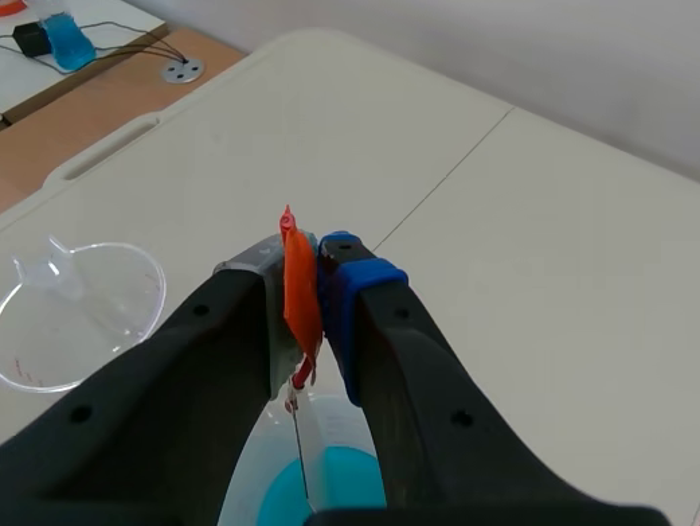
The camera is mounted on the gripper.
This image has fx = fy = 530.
**Question:** Can you tell whether the blue solution seen at column 71, row 46 is broader than 0.026 m? True or false?
**Answer:** true

**Question:** depth of the blue solution seen at column 71, row 46
Measure in m. Round it. Just the number.
**Answer:** 0.91

